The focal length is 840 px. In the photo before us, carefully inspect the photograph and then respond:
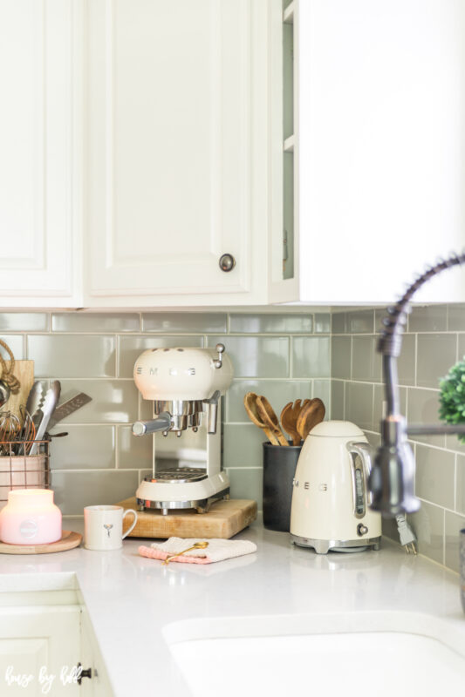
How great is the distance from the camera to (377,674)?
1348 millimetres

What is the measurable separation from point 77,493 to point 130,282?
0.67 meters

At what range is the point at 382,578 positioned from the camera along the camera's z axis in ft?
5.23

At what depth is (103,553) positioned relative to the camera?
1.78 m

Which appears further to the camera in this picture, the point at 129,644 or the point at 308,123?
the point at 308,123

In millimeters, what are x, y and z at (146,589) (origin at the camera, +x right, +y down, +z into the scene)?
(-154, 431, 1509)

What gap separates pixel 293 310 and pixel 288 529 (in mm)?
531

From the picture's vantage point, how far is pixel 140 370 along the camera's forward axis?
1927 mm

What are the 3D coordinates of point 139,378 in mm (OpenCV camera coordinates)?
(-213, 69, 1930)

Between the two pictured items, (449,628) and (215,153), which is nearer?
(449,628)

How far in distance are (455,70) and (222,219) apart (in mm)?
525

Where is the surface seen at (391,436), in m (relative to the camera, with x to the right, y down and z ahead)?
(0.15, 0.08, 0.80)

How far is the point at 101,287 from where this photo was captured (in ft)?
6.08

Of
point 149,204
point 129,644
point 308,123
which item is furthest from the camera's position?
point 149,204

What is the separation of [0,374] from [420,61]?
1257mm

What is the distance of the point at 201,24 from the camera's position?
1737 mm

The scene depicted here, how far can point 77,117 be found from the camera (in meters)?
1.86

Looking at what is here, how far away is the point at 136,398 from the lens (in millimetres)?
2209

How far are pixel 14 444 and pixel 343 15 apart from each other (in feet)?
3.99

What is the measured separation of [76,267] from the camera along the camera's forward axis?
74.3 inches

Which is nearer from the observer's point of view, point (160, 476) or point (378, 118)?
point (378, 118)

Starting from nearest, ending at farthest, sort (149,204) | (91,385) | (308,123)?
(308,123) < (149,204) < (91,385)

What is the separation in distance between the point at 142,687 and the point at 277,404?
1.25 meters
